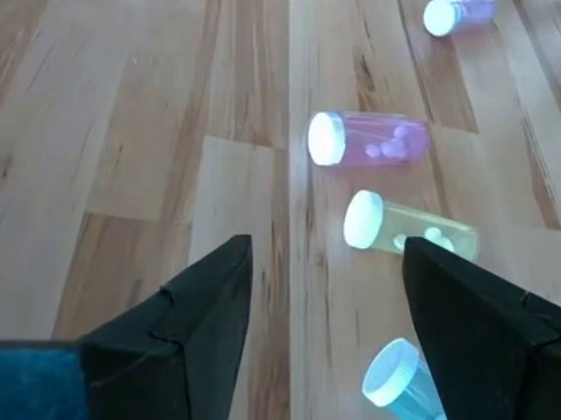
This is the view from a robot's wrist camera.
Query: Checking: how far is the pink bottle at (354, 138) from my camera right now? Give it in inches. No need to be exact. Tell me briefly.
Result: From where the picture was taken, the pink bottle at (354, 138) is about 8 in away.
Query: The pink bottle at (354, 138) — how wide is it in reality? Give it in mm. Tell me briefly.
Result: A grasp on the pink bottle at (354, 138) requires a jaw opening of about 26 mm.
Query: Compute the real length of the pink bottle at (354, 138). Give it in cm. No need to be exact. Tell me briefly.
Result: A ruler laid along the pink bottle at (354, 138) would read about 7 cm.
